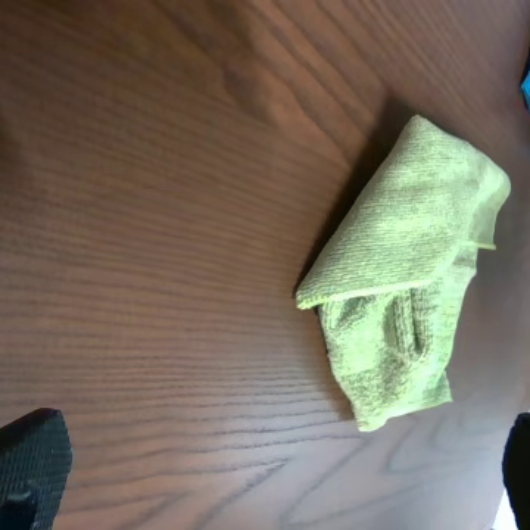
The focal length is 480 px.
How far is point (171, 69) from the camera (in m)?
0.175
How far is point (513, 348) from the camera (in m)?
0.675
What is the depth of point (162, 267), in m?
0.194
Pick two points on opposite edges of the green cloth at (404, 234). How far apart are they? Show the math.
Physical span ≈ 19.6 cm
Edge pixels: (354, 414), (435, 126)
Apparent span = sqrt((435 - 354)^2 + (414 - 126)^2) = 299 px
